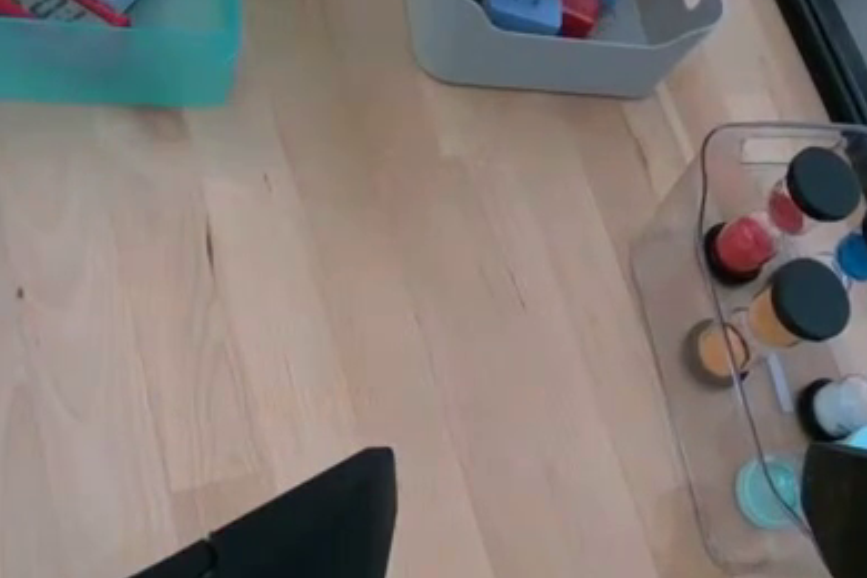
**Measure the gap from the fingertips to the blue block seen at x=523, y=7. I need it in m. A rough figure will do.**
About 0.40 m.

**Measure how far the red block seen at x=581, y=3 sits above or below the gripper's centerline in the wrist view. I need it in m. A rough figure will do.**
It's 0.11 m up.

**Give the along-axis distance from the fingertip plane to the red block seen at x=581, y=3. I need it in m. A rough figure will do.**
0.43 m from the fingertips.

